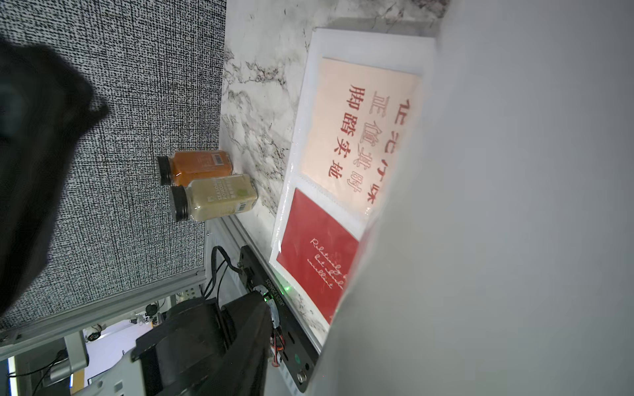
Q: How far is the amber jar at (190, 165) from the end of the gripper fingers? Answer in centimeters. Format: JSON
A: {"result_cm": 32.8}
